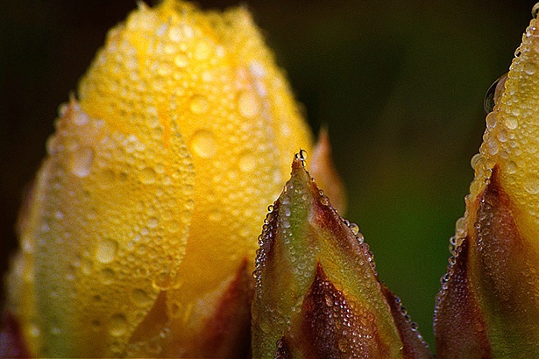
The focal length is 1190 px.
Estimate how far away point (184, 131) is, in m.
0.092
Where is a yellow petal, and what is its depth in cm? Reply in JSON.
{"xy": [214, 135], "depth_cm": 9.2}
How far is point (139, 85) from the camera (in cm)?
9.3
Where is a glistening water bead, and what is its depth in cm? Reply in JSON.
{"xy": [493, 93], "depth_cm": 8.4}
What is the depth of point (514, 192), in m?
0.081
